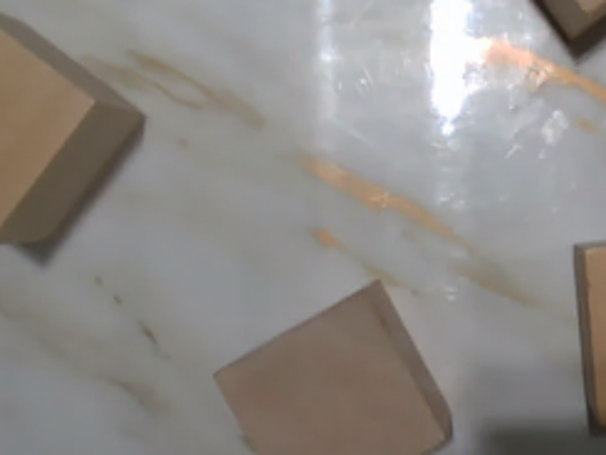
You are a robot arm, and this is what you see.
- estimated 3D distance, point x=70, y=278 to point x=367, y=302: 13.4 cm.
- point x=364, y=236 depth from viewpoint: 42.8 cm.
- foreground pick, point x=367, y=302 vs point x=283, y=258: Point x=367, y=302.
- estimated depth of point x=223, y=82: 43.5 cm.
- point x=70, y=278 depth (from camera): 44.5 cm.
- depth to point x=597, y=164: 41.4 cm.
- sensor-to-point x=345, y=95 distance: 42.8 cm.
